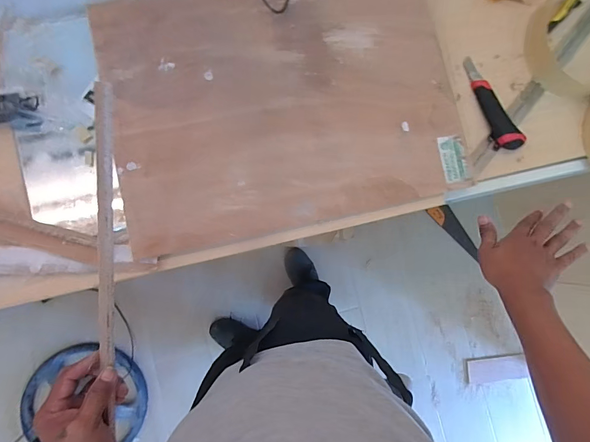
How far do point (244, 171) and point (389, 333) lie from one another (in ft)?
3.540

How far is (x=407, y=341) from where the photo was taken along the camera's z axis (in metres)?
1.365

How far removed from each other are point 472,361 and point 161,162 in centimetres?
139.2

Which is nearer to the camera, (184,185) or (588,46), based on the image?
(184,185)

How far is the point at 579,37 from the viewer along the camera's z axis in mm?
664

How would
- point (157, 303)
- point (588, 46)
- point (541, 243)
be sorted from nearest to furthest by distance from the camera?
point (541, 243) < point (588, 46) < point (157, 303)

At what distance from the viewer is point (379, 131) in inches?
22.28

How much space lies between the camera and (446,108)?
578 mm

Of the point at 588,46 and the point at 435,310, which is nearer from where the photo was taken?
the point at 588,46

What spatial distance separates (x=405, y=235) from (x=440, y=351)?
47.6 centimetres

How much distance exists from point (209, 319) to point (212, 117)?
3.191 feet

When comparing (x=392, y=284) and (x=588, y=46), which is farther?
(x=392, y=284)

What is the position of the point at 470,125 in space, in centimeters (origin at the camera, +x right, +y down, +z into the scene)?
(30.5, -16.6, 61.2)

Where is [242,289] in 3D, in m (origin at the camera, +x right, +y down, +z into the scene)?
(-0.200, 0.262, 1.344)

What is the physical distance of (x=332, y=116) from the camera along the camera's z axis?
559mm

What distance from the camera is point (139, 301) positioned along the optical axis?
1.282 m

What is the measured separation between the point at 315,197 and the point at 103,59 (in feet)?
1.219

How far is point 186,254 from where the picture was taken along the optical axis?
526mm

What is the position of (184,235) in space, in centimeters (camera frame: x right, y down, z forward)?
(-16.3, 2.2, 52.0)

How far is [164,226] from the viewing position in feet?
1.682

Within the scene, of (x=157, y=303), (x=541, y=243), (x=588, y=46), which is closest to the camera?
(x=541, y=243)

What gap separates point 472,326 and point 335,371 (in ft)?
3.965

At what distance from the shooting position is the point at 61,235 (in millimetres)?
489
